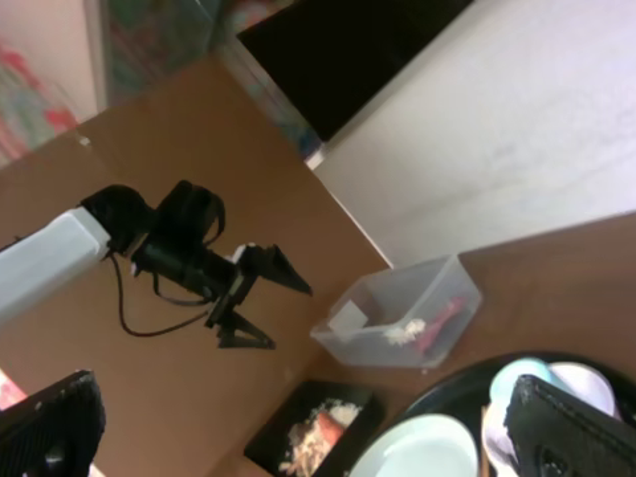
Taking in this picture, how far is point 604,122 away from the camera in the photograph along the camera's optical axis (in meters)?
0.594

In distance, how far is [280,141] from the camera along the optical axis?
1128 mm

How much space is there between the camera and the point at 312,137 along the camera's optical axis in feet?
3.761

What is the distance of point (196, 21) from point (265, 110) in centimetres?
31.1

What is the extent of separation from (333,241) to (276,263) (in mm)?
613

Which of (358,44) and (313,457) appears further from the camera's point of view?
(358,44)

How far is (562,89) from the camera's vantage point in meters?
0.605

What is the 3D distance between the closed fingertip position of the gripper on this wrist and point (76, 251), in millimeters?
426

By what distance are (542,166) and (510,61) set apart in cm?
17.6

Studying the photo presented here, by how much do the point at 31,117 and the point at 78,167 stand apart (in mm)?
256

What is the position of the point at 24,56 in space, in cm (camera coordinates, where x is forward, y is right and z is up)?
(103.4, -72.9, 45.3)

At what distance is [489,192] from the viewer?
0.805m

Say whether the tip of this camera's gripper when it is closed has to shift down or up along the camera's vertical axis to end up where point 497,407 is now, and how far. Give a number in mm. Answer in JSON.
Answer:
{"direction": "down", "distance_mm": 119}

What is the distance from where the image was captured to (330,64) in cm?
91.7

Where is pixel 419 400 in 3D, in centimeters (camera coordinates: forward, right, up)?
(59.5, 13.9, -22.3)

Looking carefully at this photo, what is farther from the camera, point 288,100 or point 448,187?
point 288,100

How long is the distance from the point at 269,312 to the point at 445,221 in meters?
0.454

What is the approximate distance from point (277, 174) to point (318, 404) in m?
0.583

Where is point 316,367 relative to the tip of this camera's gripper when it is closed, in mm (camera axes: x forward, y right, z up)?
(893, -2, -262)

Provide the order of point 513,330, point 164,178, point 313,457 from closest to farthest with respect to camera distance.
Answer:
point 513,330, point 313,457, point 164,178

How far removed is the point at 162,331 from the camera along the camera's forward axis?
91.7 cm

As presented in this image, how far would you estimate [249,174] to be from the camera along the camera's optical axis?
108.0 centimetres

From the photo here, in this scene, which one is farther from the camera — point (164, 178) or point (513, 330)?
point (164, 178)

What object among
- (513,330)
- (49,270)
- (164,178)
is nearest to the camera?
(49,270)

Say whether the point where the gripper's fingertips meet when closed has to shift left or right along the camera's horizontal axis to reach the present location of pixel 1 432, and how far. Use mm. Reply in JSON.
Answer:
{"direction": "left", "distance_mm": 45}

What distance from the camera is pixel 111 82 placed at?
1.034 meters

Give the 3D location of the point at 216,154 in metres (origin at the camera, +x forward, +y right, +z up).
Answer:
(1.052, -0.250, 0.207)
